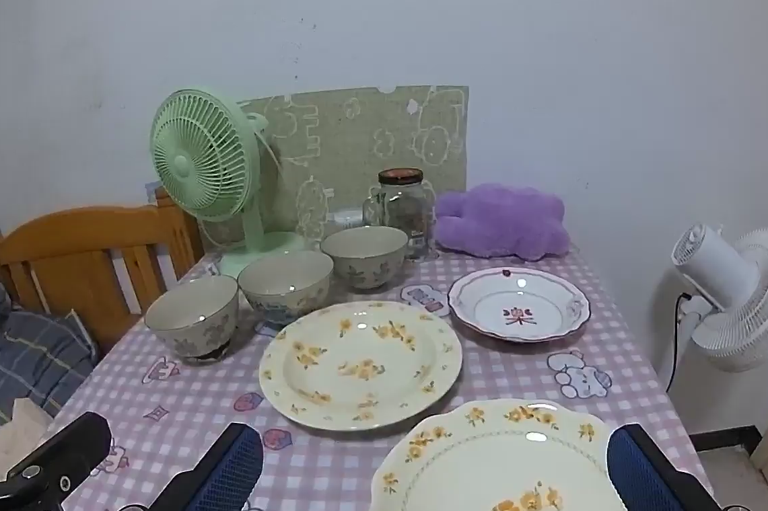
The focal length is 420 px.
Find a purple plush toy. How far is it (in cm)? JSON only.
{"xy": [491, 220], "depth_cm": 65.0}
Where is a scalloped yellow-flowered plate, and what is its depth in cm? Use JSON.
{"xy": [361, 366], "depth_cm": 43.1}
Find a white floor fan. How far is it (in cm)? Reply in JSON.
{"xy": [746, 308], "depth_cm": 56.1}
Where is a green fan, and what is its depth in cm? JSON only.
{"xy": [203, 141], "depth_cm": 46.1}
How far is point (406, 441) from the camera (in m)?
0.307
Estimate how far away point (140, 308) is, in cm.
84.9
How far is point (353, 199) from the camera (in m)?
0.733
